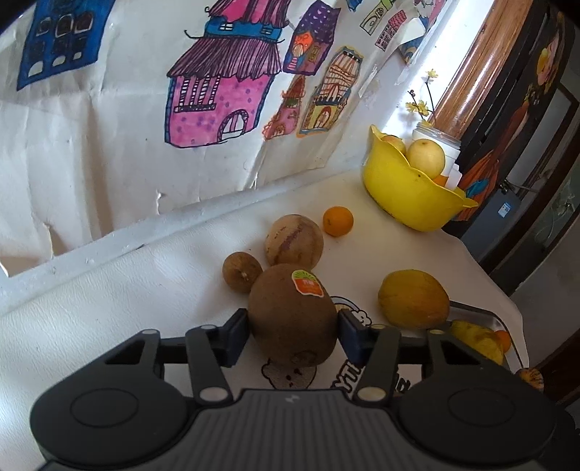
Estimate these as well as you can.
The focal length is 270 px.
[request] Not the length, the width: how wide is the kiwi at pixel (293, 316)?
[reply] Something like 45 mm.
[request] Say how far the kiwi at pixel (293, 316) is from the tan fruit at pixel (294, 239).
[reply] Close to 87 mm.
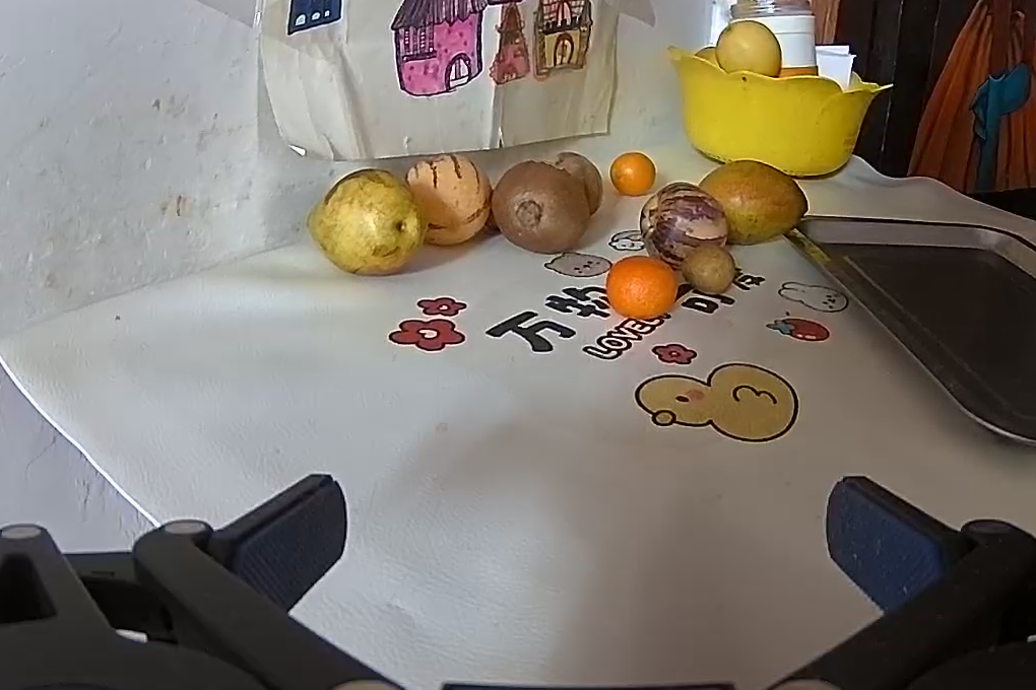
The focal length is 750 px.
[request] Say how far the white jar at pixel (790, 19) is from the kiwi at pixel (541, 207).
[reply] Close to 375 mm.
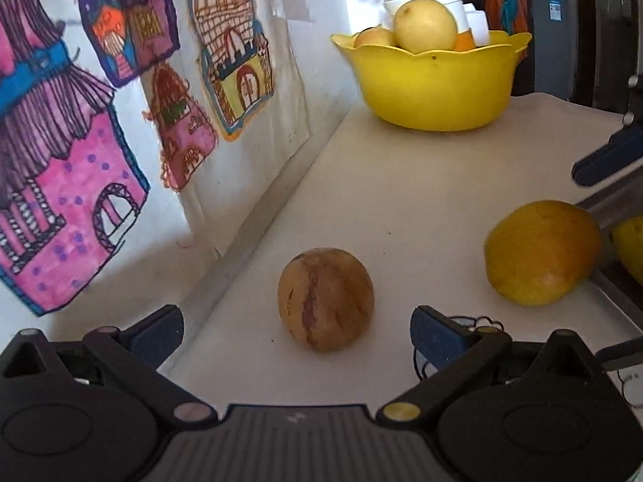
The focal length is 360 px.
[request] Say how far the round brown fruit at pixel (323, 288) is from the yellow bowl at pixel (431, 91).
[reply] Close to 227 mm.
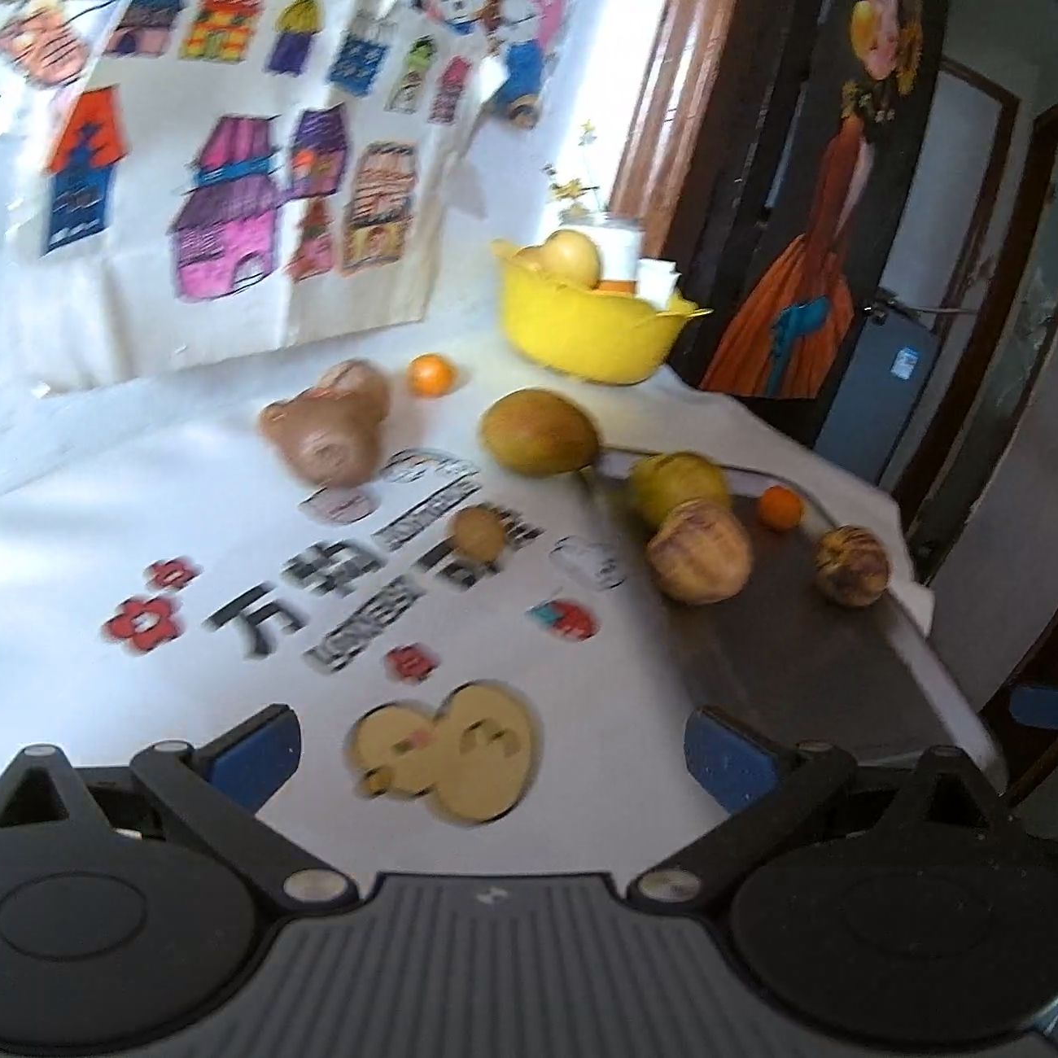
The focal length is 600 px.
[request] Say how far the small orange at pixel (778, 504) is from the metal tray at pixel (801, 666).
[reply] Close to 146 mm.
